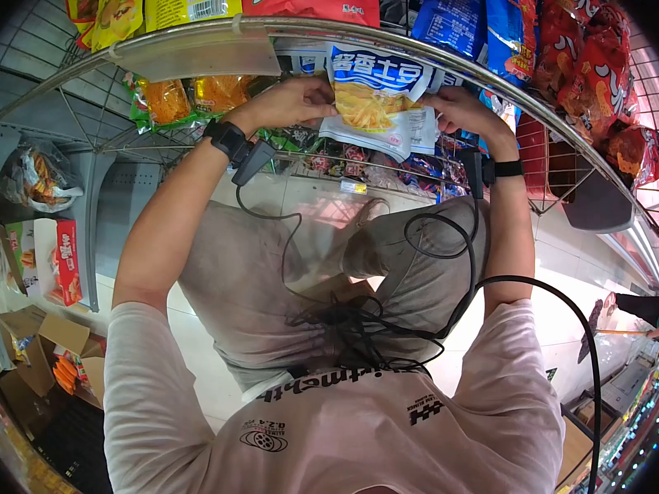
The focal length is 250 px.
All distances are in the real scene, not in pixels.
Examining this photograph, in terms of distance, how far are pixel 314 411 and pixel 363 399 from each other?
7.3 cm

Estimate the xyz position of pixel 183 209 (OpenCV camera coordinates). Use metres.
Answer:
(-0.163, -0.043, 0.247)

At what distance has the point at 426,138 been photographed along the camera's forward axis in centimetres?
39.7

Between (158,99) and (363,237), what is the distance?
23.56 inches

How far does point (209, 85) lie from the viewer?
0.325m

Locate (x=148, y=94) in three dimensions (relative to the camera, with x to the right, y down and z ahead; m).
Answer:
(-0.328, -0.282, 0.312)

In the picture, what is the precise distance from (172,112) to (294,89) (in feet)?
0.804

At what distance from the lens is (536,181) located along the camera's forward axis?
433mm

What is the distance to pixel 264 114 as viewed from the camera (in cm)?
28.7

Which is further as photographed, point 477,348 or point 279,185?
point 279,185

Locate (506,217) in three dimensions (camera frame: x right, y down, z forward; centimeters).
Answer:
(24.2, -4.1, 28.2)

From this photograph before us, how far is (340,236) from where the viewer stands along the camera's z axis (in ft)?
2.872

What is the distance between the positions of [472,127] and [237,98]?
373 millimetres

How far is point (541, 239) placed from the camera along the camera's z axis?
93.9cm

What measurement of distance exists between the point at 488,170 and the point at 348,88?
0.738 ft

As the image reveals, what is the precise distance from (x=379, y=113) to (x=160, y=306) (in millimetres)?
395

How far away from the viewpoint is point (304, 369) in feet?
1.384

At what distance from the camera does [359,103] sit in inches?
12.72

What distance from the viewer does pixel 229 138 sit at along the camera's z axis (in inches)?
10.65
